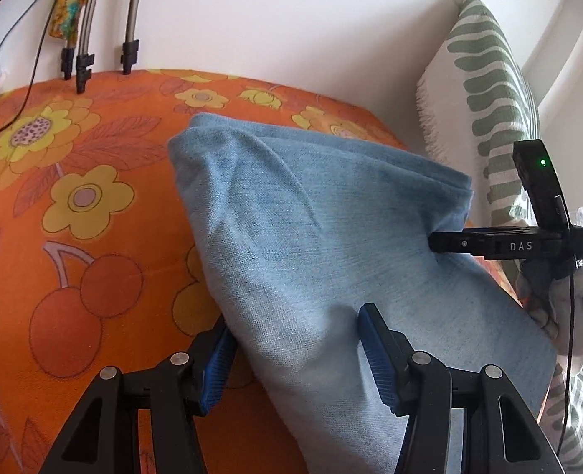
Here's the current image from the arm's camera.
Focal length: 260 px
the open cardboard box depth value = not found
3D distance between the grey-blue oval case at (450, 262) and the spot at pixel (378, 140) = not visible
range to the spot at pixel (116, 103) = 0.204 m
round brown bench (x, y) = no round brown bench in this image
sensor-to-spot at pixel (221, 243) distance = 0.092 m
